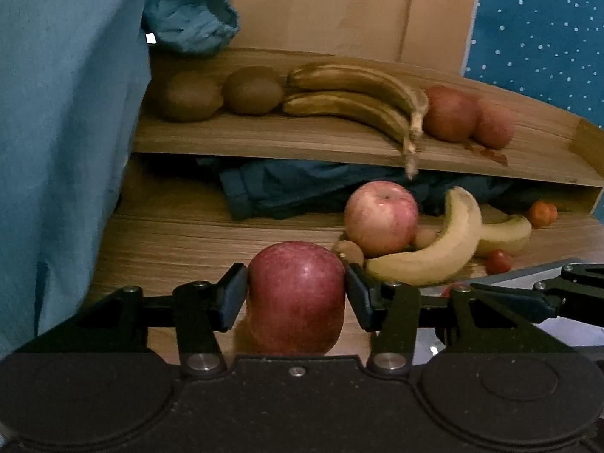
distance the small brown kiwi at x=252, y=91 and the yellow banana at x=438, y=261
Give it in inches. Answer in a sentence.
The straight-line distance between the small brown kiwi at x=252, y=91 and the yellow banana at x=438, y=261 is 8.9 in.
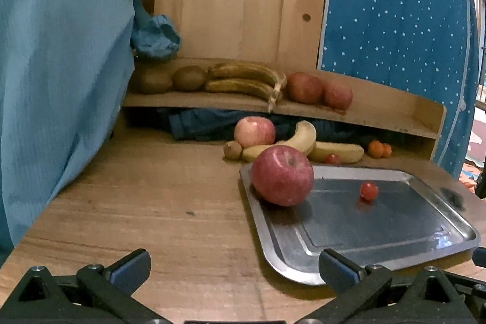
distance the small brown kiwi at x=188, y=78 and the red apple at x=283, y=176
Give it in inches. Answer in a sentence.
The straight-line distance between the small brown kiwi at x=188, y=78 and the red apple at x=283, y=176 is 11.6 in.
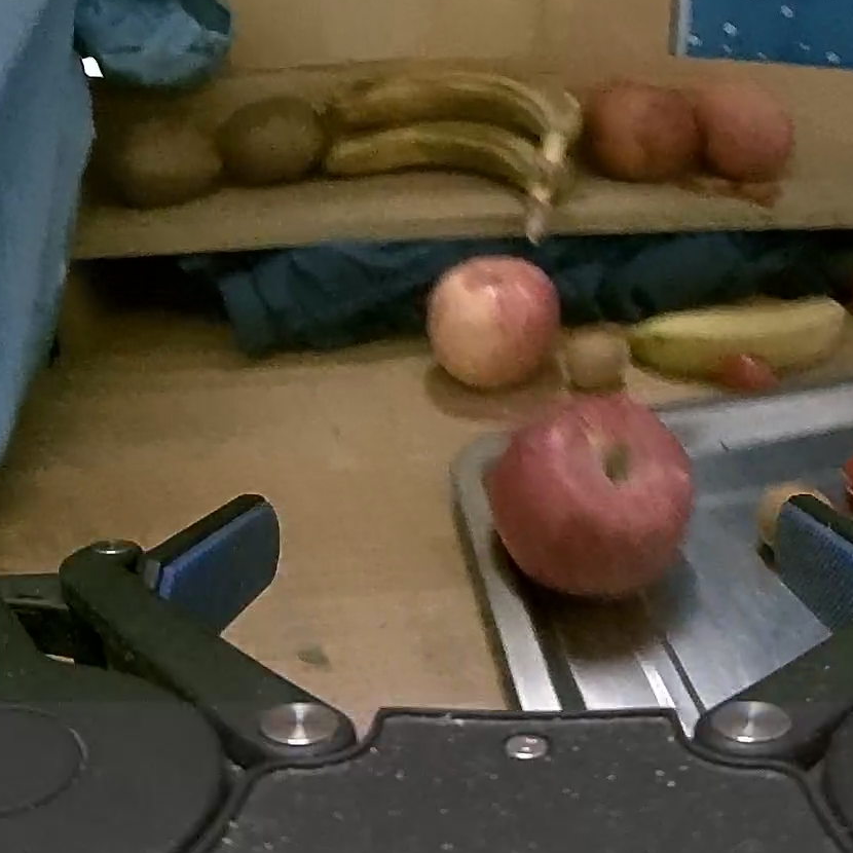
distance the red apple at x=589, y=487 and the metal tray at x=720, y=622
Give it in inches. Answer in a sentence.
The straight-line distance between the red apple at x=589, y=487 and the metal tray at x=720, y=622 is 2.6 in.
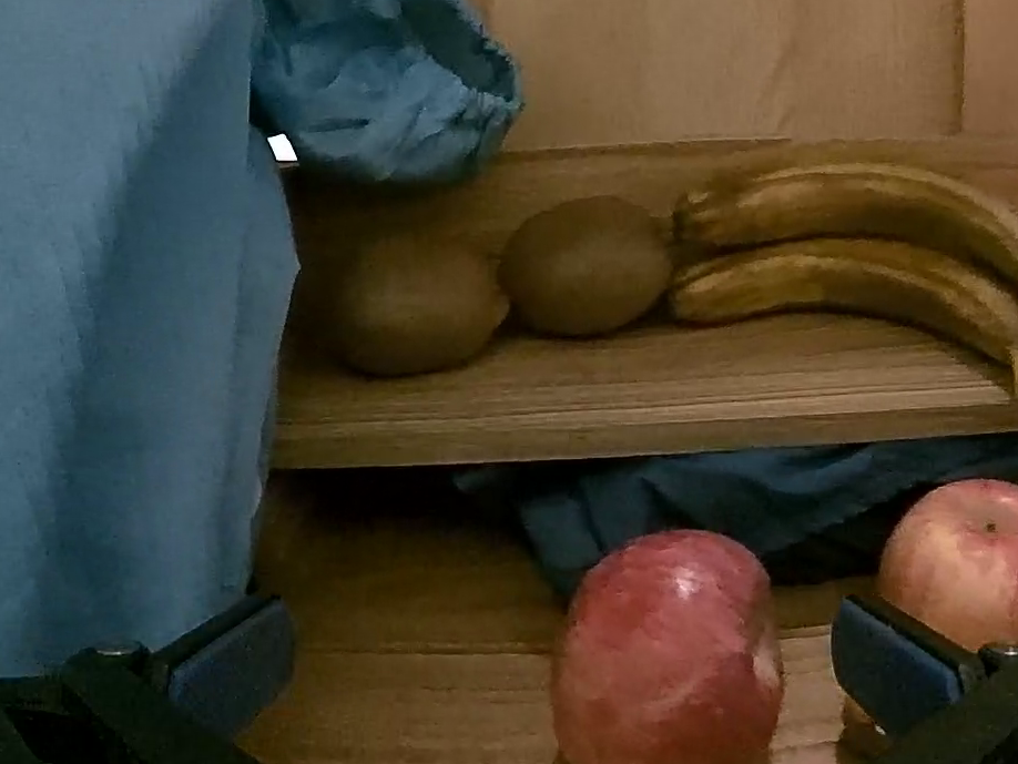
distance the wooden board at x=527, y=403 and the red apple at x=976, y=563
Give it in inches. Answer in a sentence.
The straight-line distance between the wooden board at x=527, y=403 and the red apple at x=976, y=563 is 5.8 in.
